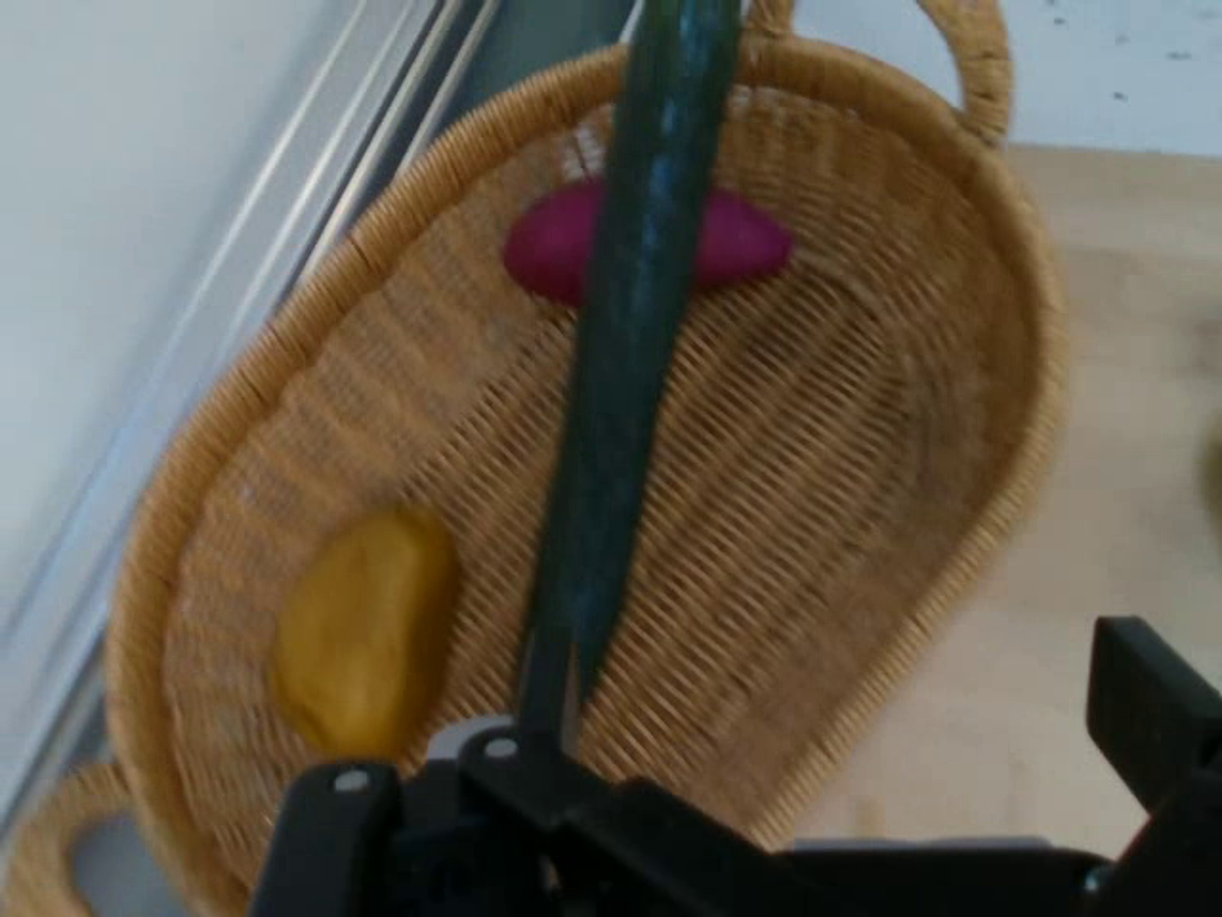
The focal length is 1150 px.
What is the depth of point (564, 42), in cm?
65.9
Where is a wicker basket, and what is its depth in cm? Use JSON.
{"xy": [863, 409], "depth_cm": 43.7}
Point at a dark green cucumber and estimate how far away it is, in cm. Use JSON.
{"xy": [684, 48], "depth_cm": 39.5}
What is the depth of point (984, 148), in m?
0.389
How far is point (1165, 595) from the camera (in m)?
0.396
